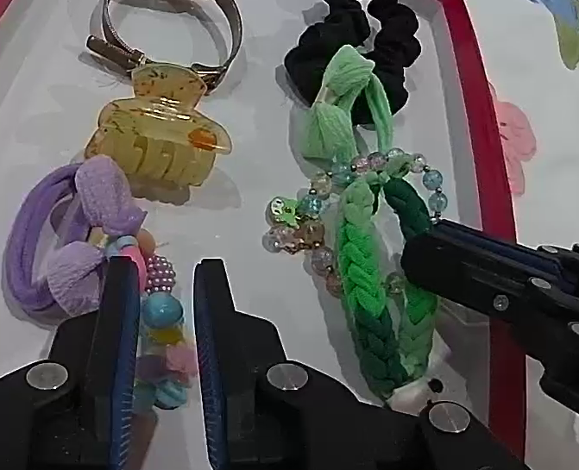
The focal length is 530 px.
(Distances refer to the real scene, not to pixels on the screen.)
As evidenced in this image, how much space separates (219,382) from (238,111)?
0.136 metres

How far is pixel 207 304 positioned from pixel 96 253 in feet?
0.159

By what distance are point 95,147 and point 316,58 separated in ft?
0.346

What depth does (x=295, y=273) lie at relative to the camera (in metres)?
0.184

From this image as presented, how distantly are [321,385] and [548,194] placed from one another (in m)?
0.255

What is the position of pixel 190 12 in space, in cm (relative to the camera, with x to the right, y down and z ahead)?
(-4.0, -9.4, 20.8)

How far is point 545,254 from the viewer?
0.174 metres

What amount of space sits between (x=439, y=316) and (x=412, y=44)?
124 mm

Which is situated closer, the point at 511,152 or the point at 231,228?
the point at 231,228

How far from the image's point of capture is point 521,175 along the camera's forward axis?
279 mm

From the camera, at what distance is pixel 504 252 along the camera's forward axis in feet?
0.558

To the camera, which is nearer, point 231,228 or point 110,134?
point 110,134

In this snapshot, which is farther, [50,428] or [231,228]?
[231,228]

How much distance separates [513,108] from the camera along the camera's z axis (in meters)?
0.301

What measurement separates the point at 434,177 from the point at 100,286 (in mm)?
134

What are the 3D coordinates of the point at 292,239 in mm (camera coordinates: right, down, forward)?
(1, 2, 186)

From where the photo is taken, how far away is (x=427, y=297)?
0.184m

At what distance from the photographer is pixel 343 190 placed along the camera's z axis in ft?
0.617

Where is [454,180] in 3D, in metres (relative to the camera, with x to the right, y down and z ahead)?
(0.078, -0.023, 0.241)

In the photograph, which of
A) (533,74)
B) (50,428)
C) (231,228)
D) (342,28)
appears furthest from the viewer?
(533,74)

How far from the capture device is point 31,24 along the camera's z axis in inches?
6.39

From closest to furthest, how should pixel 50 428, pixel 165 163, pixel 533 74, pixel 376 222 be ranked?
1. pixel 50 428
2. pixel 165 163
3. pixel 376 222
4. pixel 533 74

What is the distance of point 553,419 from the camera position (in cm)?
22.1
